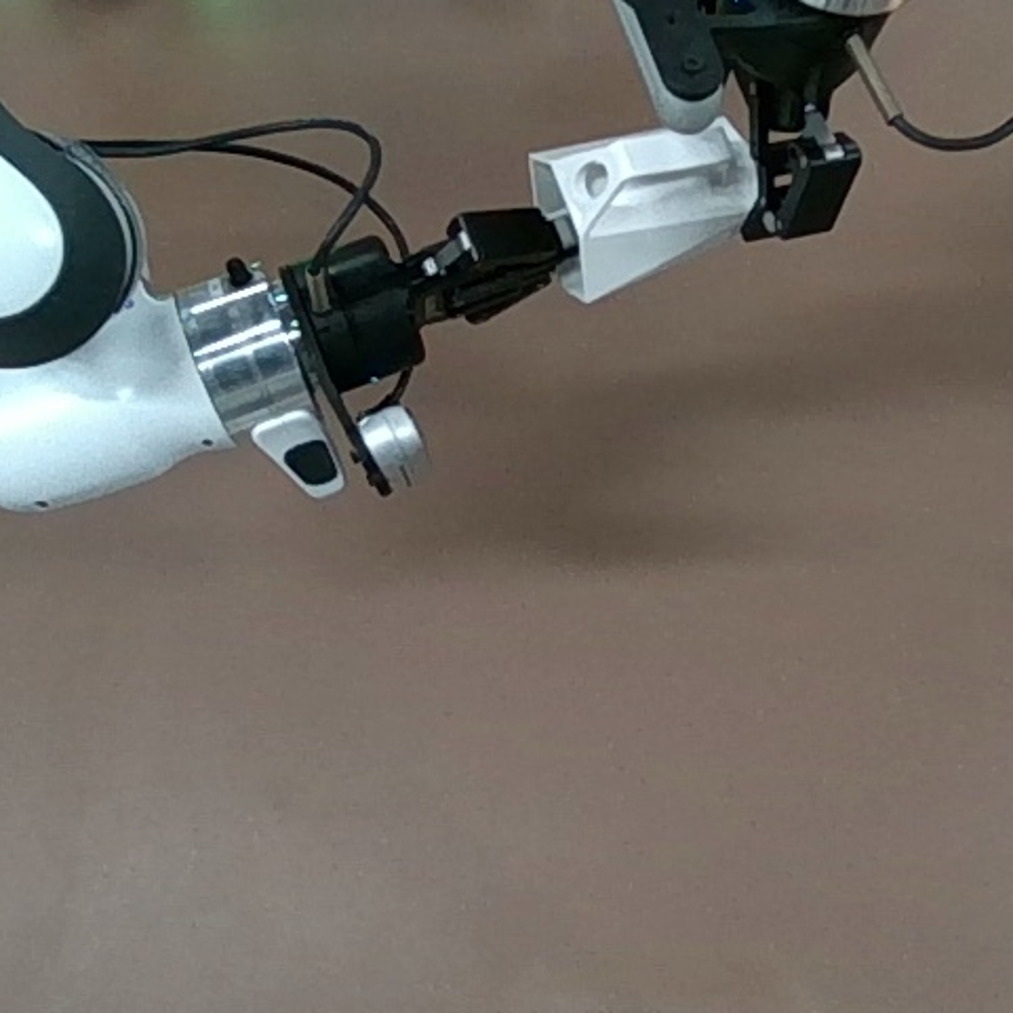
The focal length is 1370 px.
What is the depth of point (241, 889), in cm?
101.7
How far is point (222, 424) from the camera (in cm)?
70.7
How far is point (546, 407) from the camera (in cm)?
114.7
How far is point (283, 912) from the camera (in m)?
1.013
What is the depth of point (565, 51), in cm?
125.6
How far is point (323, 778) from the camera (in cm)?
104.6
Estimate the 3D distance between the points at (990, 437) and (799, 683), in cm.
26.0
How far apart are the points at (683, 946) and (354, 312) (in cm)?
55.6
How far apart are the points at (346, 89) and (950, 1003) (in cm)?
91.3
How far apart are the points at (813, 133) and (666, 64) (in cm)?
10.6
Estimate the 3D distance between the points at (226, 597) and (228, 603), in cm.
0.6
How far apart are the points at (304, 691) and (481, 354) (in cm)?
30.9
